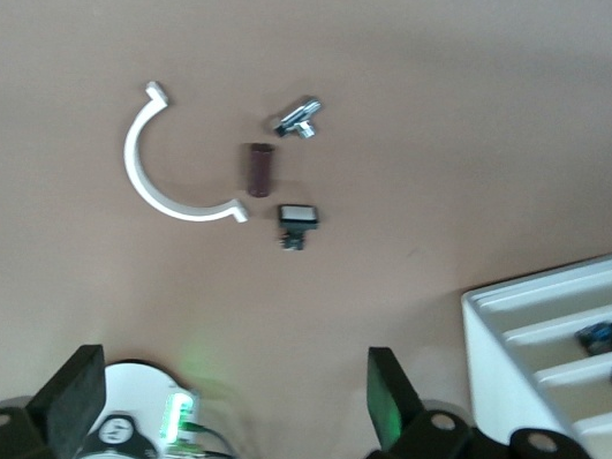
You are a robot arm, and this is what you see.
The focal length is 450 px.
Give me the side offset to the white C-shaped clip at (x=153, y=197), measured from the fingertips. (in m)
0.127 m to the left.

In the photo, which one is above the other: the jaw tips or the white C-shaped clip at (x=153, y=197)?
The white C-shaped clip at (x=153, y=197).

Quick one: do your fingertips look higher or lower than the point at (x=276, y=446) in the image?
Higher.

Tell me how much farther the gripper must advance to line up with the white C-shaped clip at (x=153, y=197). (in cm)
39.6 cm.

